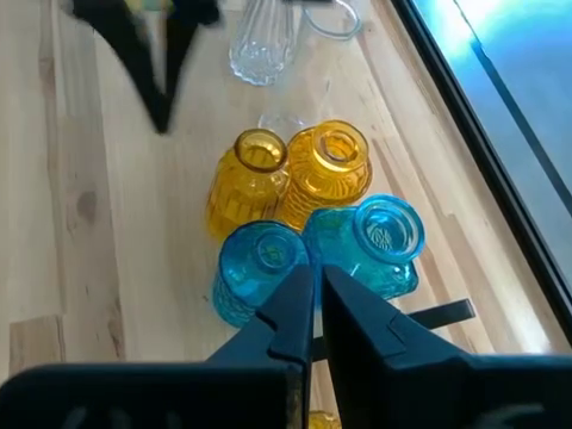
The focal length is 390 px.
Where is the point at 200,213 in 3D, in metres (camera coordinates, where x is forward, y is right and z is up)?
(0.351, -0.077, 0.001)

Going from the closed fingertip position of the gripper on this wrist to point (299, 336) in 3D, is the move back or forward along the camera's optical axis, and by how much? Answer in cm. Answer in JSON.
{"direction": "back", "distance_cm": 4.4}

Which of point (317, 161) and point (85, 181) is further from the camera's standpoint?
point (85, 181)

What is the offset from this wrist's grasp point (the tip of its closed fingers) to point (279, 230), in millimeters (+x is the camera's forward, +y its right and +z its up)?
(144, -14, 8)

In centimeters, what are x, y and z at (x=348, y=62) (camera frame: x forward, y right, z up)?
(54.6, 8.7, 21.3)

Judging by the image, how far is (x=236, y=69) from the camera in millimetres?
423

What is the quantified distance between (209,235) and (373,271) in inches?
6.08

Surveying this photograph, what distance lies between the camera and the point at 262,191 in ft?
0.94

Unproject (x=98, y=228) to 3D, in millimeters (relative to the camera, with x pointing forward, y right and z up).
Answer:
(368, -179, -13)

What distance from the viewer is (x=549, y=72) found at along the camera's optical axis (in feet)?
7.21

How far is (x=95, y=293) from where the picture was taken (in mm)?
343

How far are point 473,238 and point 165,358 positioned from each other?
0.37 meters

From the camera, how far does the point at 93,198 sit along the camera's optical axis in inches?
14.94

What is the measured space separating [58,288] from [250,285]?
202 millimetres

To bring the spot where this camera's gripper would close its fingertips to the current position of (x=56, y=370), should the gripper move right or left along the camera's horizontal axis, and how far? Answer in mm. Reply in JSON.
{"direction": "left", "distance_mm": 31}

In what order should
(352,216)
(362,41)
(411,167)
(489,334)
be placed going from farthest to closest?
(362,41) > (411,167) > (489,334) > (352,216)

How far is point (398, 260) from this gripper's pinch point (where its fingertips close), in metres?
0.14

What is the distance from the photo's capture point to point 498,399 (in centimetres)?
3.6

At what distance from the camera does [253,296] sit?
24.2cm

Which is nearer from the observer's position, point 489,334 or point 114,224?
point 114,224

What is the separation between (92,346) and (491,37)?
2575 millimetres

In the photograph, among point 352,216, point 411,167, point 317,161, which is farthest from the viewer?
point 411,167

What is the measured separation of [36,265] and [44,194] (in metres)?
0.07

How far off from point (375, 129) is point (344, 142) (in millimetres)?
224

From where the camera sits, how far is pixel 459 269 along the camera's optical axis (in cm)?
44.1

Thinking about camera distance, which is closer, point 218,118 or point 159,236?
point 159,236

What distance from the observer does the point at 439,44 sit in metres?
0.59
